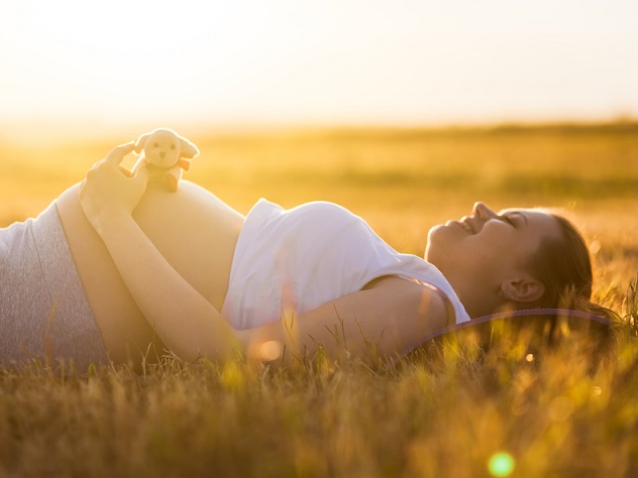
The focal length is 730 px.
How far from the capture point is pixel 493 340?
102 inches

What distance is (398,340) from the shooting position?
2.50 metres

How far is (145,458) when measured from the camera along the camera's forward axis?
4.79ft

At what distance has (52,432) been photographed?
5.66 feet

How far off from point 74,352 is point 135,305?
270mm

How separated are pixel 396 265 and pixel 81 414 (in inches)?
50.4

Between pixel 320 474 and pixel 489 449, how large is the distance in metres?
0.33

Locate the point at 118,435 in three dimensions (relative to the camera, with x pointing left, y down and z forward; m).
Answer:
(0.44, 0.43, 1.60)

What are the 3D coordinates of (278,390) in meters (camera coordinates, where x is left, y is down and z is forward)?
(0.11, 0.43, 2.04)

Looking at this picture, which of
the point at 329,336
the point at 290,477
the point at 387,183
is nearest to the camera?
the point at 290,477

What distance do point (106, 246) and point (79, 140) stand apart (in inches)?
1767

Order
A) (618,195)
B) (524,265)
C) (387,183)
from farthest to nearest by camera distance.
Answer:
(387,183) > (618,195) > (524,265)

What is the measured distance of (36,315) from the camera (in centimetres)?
259

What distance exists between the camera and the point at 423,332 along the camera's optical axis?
2.55m

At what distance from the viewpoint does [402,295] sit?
2524 mm

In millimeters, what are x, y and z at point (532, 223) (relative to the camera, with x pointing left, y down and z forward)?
(-901, -66, 3066)

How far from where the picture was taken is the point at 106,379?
2.33 meters

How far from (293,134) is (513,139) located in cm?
1235

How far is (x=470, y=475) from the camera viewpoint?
1346mm

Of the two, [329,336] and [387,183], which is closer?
[329,336]

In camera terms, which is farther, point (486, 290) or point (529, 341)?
point (486, 290)

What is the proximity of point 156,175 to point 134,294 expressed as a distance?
59cm

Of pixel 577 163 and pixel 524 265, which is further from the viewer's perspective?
pixel 577 163
